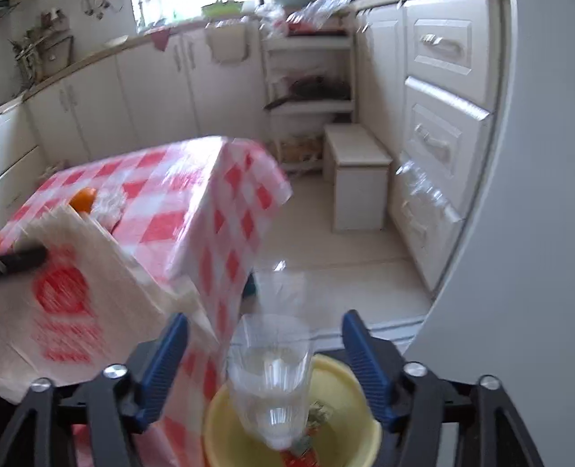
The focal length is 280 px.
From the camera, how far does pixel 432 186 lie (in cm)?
58.7

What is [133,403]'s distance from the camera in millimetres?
57

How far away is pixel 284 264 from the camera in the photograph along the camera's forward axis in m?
0.856

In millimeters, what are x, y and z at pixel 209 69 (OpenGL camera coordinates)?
(-351, 789, -1116)

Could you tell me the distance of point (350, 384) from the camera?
32.6cm

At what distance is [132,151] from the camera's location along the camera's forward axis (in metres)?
1.345

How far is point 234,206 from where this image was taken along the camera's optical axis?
0.510 m

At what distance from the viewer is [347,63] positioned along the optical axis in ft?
3.418

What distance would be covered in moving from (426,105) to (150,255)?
63.9cm

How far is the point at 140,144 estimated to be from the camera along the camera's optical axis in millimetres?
1327

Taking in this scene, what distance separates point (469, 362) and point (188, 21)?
1.510 meters

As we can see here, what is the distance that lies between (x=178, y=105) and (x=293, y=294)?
109.6cm

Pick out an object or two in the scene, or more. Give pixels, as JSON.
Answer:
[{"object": "falling clear bottle", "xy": [270, 377]}]

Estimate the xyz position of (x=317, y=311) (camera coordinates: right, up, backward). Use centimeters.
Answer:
(8.2, -20.7, -71.6)

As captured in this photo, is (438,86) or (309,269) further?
(309,269)

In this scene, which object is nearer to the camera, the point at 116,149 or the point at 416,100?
the point at 416,100

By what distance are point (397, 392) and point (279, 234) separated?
0.895 m

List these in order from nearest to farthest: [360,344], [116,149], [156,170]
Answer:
[360,344]
[156,170]
[116,149]
